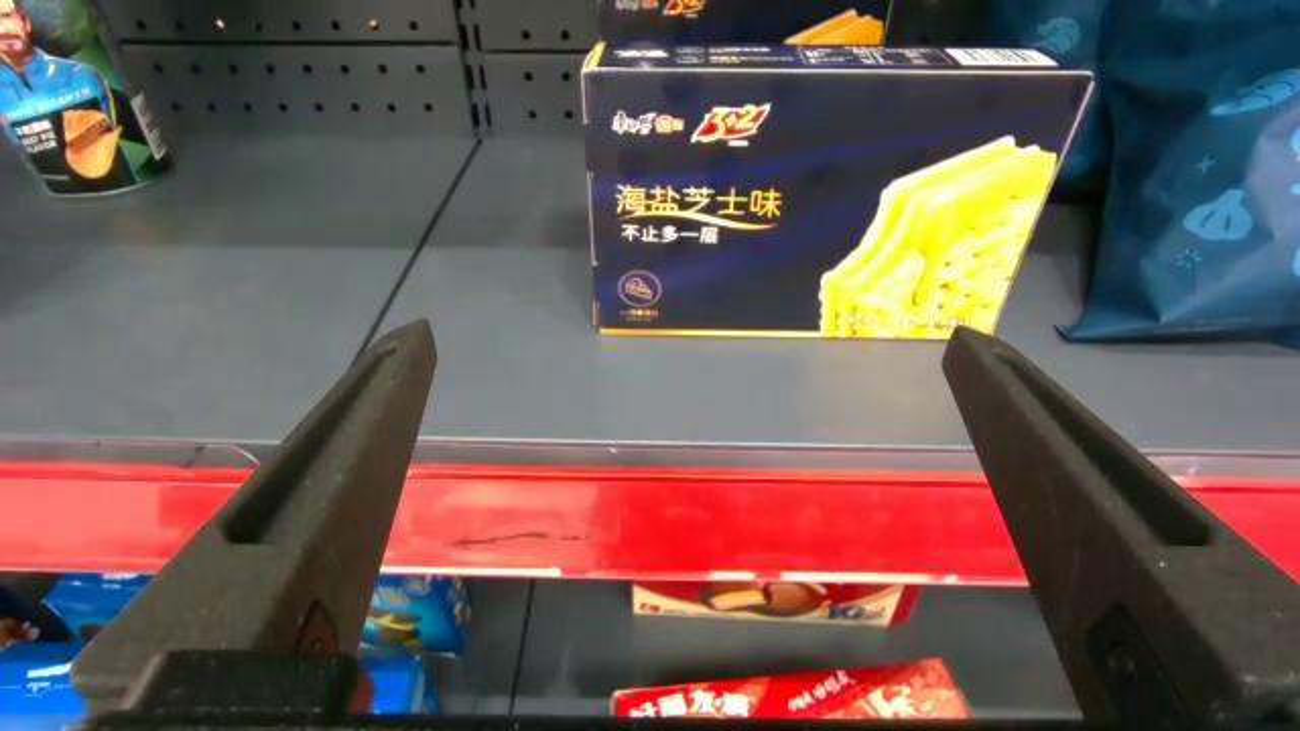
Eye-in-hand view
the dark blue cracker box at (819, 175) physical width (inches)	4.2
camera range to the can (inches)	14.5
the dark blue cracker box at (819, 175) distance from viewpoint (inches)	9.0
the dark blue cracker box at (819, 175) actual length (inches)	6.2
